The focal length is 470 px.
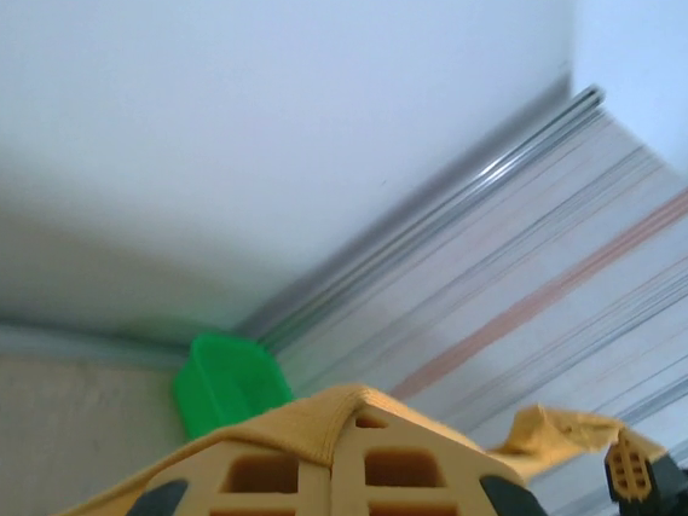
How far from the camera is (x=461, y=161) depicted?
99.8 cm

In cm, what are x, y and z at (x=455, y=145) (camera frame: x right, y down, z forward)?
(22.1, -22.4, 94.2)

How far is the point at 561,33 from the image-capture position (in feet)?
2.709

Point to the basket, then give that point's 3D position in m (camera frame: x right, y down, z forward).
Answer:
(227, 382), at (-0.249, 0.267, 1.006)

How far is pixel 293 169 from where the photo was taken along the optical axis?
0.765 metres

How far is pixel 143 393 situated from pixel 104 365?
82mm

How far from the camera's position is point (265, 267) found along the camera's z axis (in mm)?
950

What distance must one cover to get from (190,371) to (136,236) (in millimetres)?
265

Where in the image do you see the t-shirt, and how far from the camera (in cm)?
(306, 428), 8.1 cm

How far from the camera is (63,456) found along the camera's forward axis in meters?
0.603

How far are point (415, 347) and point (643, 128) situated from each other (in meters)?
0.935

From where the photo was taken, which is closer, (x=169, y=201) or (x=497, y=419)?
(x=169, y=201)

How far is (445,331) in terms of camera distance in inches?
35.94

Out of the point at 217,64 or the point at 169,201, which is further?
the point at 169,201

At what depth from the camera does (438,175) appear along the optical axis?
0.999 meters

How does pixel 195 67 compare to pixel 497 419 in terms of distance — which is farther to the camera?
pixel 497 419

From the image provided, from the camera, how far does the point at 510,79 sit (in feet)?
2.817

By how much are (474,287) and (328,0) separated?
575 mm

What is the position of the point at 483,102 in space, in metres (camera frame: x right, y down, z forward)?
(0.257, -0.288, 0.874)
